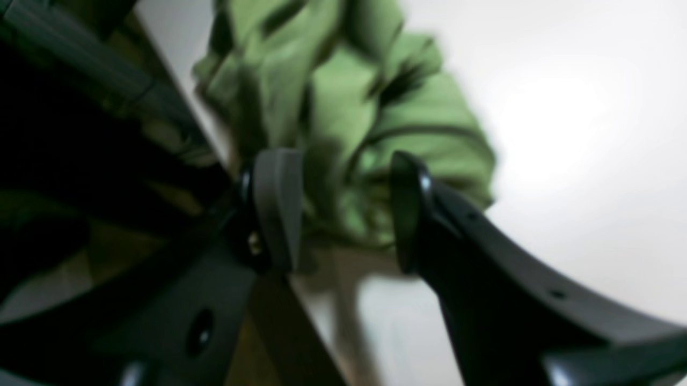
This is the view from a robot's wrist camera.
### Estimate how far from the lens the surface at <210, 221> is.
~7.9 cm

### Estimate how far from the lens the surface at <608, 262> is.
~13.4 cm

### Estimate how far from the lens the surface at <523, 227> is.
~14.7 cm

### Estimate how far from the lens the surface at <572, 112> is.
~15.4 cm

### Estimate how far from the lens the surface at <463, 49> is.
~18.4 cm

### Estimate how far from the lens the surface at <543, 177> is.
~14.9 cm

